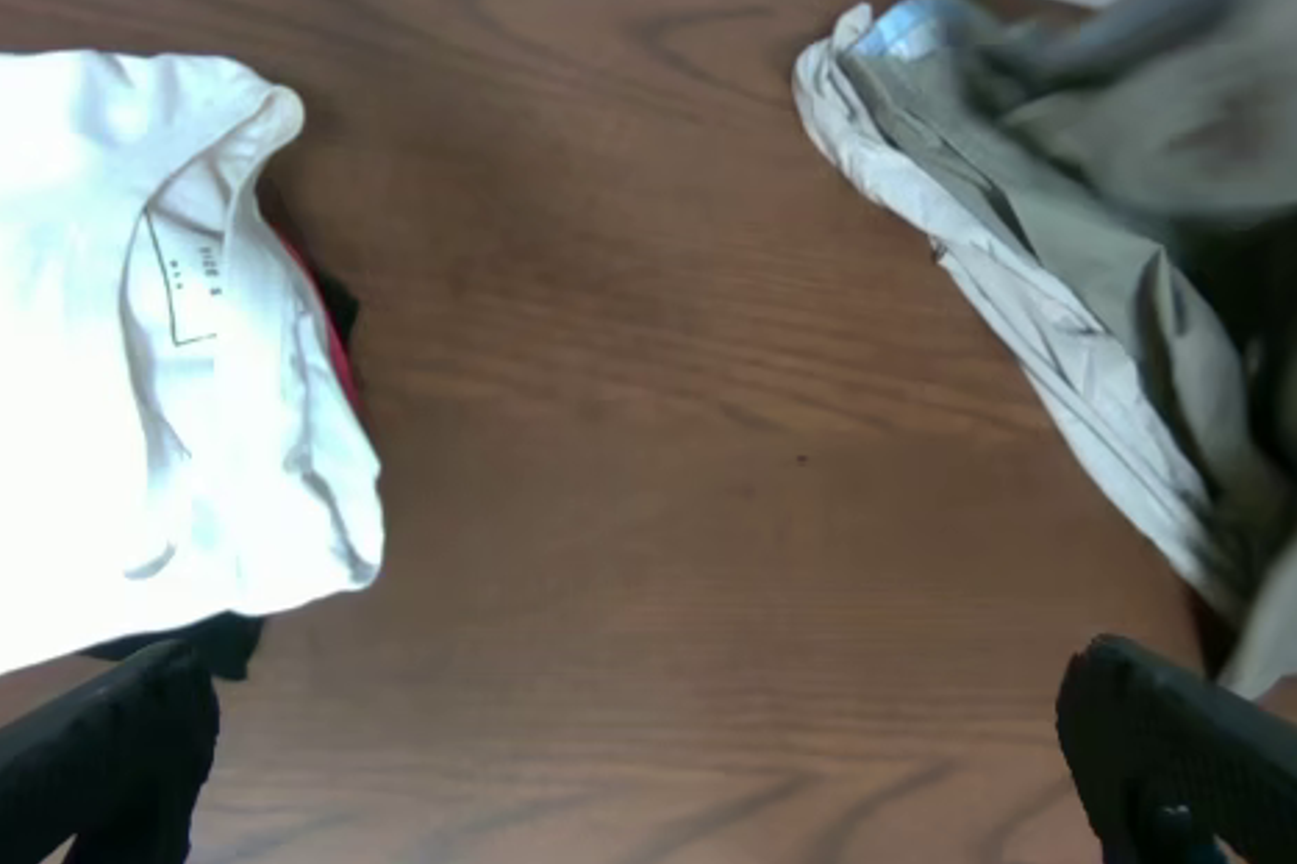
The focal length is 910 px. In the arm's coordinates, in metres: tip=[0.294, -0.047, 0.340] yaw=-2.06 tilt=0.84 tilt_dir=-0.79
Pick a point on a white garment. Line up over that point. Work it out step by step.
White garment: pixel (65, 462)
Spot straight below the gripper: (391, 683)
Offset right in the picture ≈ -0.116 m
Offset up in the picture ≈ 0.064 m
Picture right, in the arm's axes = (cos(yaw), sin(yaw)) = (cos(-2.06), sin(-2.06)) = (-0.470, -0.883)
Picture up, in the arm's axes = (-sin(yaw), cos(yaw)) = (0.883, -0.470)
Move = offset right · picture right + offset up · picture up = -0.116 · (-0.470, -0.883) + 0.064 · (0.883, -0.470) = (0.111, 0.072) m
Target = tip + move = (0.294, -0.047) + (0.111, 0.072) = (0.405, 0.025) m
Distance to move = √(0.111² + 0.072²) = 0.132 m
Lined up already (within 0.02 m)? 0.132 ≥ 0.02, so no
